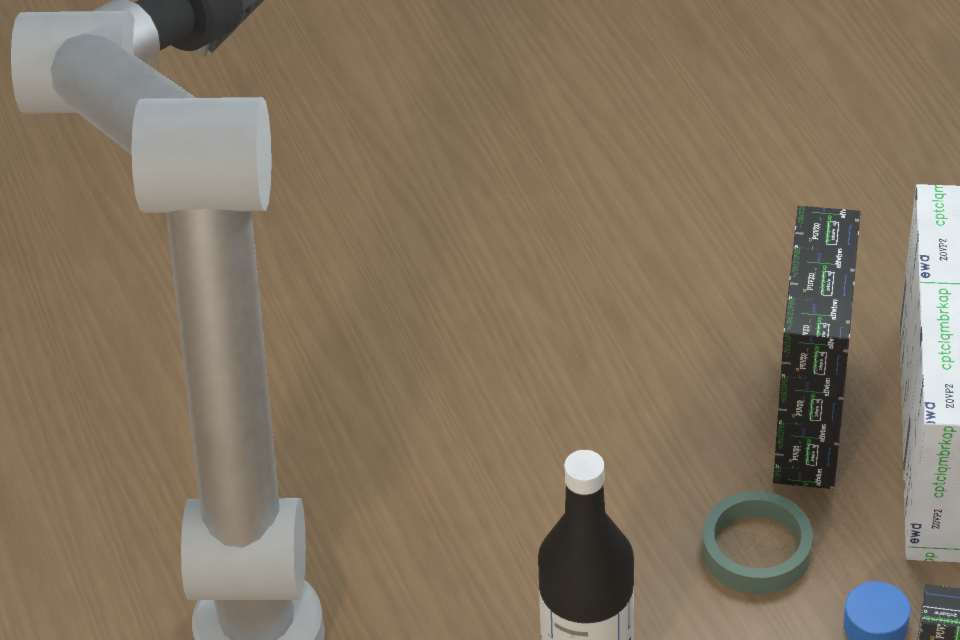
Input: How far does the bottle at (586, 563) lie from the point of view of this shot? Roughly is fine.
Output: around 197 cm
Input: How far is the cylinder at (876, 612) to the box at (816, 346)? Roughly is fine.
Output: around 23 cm
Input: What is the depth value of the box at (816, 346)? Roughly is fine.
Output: around 214 cm
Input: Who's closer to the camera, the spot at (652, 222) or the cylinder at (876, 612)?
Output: the cylinder at (876, 612)
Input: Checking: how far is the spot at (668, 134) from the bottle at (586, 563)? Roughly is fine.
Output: around 75 cm
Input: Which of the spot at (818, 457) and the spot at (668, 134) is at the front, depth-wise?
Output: the spot at (818, 457)
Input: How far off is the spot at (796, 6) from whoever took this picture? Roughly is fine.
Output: around 273 cm
